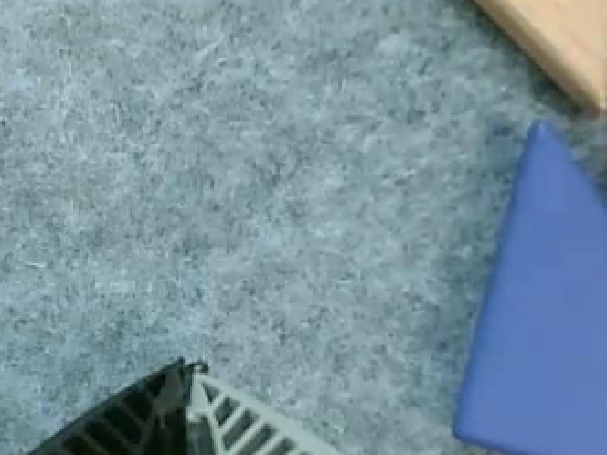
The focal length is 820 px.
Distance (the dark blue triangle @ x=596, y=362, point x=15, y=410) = 0.094 meters
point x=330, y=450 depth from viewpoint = 0.103 meters
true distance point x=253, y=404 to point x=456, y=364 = 0.035 meters
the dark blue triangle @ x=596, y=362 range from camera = 0.118 meters
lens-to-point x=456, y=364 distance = 0.131 meters
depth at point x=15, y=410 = 0.139 meters
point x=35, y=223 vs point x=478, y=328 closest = Point x=478, y=328
